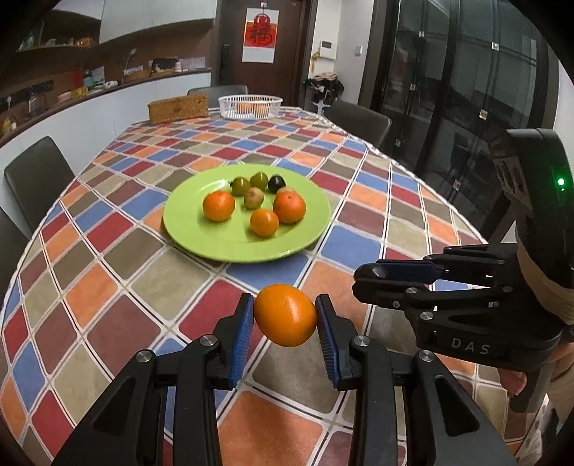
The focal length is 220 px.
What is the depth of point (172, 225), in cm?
23.3
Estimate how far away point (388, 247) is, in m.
0.270
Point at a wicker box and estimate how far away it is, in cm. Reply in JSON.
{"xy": [166, 110], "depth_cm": 67.2}
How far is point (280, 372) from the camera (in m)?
0.151
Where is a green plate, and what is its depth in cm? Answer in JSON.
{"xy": [226, 241], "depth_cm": 23.6}
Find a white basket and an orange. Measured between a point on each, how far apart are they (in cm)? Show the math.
White basket: pixel (250, 105), depth ≈ 66.2 cm
Orange: pixel (286, 316), depth ≈ 10.4 cm
Difference in the image plane ≈ 53.4 cm
Depth difference = 66.2 − 10.4 = 55.8 cm
Straight-line distance = √(difference in the image plane² + depth difference²) = √(53.4² + 55.8²) = 77.2 cm
